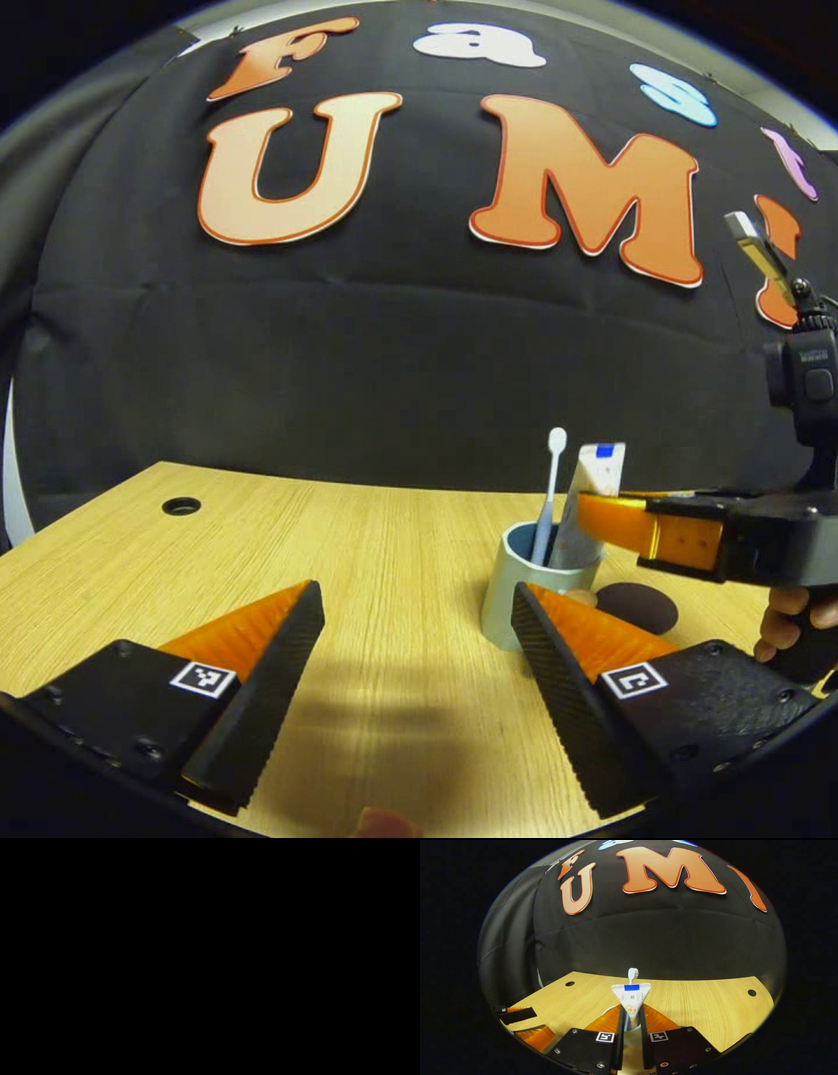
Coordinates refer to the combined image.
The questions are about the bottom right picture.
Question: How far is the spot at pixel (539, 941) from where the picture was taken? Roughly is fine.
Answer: approximately 53 centimetres

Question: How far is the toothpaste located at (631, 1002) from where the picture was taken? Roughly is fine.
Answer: approximately 13 centimetres

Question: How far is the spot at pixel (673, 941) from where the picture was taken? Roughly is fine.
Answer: approximately 37 centimetres

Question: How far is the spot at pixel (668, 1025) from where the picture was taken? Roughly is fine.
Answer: approximately 9 centimetres

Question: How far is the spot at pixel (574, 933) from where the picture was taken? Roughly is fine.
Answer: approximately 53 centimetres

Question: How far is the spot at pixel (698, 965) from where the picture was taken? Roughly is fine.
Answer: approximately 37 centimetres

